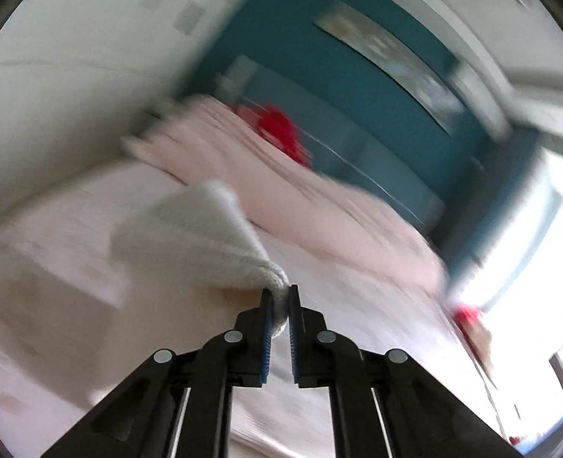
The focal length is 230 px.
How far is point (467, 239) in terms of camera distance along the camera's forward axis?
1.58 meters

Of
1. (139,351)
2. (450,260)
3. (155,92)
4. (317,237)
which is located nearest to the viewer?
(139,351)

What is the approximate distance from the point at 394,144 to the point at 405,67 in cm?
69.2

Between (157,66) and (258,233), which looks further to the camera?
(157,66)

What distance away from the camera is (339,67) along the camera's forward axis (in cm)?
131.0

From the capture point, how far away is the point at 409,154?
1570 millimetres

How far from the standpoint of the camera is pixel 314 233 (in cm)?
79.7

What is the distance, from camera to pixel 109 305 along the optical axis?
24.1 centimetres

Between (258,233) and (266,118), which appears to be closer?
(258,233)

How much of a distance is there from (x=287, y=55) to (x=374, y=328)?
1.65 metres

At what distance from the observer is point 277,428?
228 millimetres

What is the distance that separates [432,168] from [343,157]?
85.6cm

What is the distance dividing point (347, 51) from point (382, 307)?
1660 mm

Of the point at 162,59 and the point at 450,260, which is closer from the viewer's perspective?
the point at 162,59

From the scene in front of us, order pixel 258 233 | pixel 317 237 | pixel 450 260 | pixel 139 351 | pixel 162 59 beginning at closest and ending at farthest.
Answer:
pixel 139 351 → pixel 258 233 → pixel 317 237 → pixel 162 59 → pixel 450 260

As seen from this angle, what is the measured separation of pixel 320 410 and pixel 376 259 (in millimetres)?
774

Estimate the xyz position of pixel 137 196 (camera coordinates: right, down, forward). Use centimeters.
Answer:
(-33.5, -7.7, 45.8)

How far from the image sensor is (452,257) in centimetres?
168.1

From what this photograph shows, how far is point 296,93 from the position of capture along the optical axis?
135.7 centimetres

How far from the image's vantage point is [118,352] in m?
0.20

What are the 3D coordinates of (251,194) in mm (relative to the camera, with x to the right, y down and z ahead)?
(-95, -108, 713)

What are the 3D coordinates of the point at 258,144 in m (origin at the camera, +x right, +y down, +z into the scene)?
(-0.089, -0.324, 0.842)

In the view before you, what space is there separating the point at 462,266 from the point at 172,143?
7.323 feet
